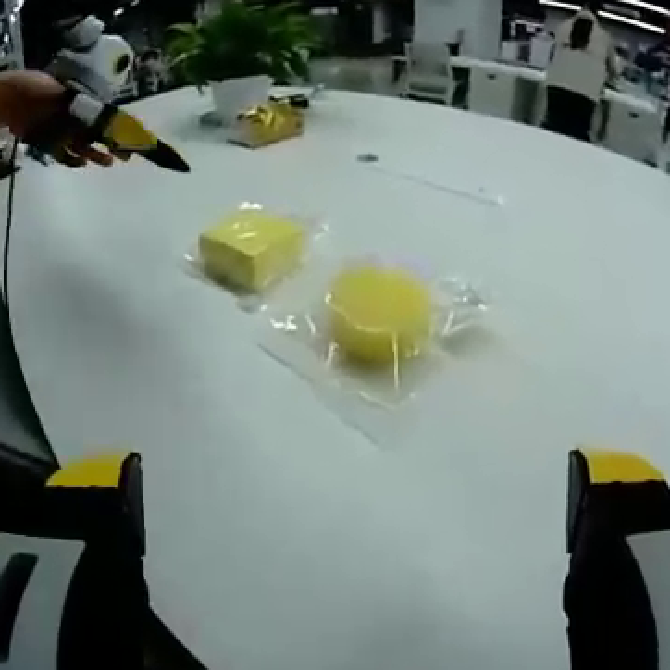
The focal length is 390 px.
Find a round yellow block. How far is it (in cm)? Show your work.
Position in the image: (380, 306)
Edge pixels: (330, 315), (432, 315)
Apparent size = 432 - 330 = 102 px
True size ≈ 7.4 cm
Distance from the camera = focal length · true size / apparent size = 390 · 7.4 / 102 = 28.3 cm
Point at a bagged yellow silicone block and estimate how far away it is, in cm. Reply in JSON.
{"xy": [252, 247], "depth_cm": 34.5}
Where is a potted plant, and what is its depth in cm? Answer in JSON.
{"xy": [248, 47], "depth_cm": 73.7}
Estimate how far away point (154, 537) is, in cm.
17.1
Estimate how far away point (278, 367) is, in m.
0.285
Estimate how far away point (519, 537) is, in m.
0.174
